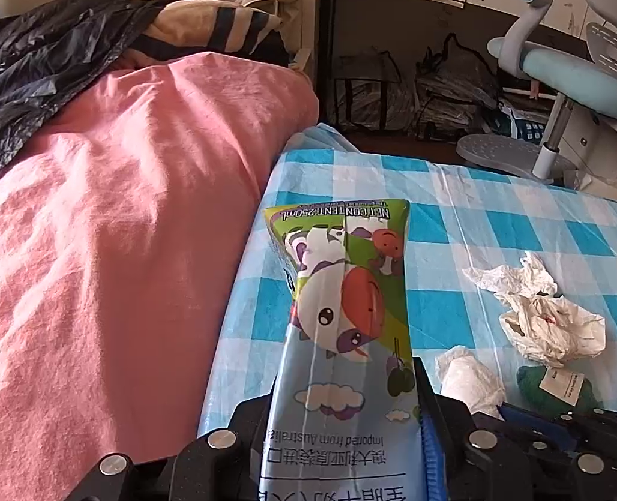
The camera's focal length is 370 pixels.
Q: From this vantage point, how far off is the surface at column 421, row 140?
A: approximately 1338 millimeters
Q: Find the depth of the surface at column 184, row 232.
A: approximately 289 millimeters
Q: Tell me if the surface at column 104, row 148 is nearer to the camera than 600 millimeters.
A: yes
